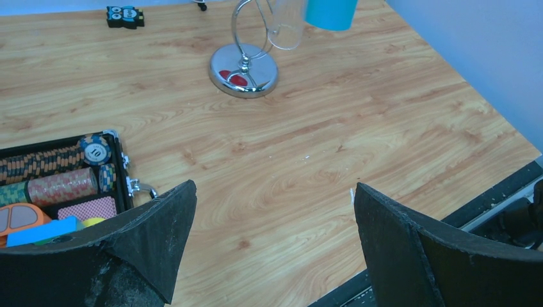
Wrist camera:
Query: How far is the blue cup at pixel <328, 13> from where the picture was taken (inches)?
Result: The depth of the blue cup at pixel <328, 13> is 16.0 inches.
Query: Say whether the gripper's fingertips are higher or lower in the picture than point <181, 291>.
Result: The gripper's fingertips are higher in the picture.
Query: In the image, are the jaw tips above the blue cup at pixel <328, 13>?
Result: No.
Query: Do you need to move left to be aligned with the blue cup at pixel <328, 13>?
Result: no
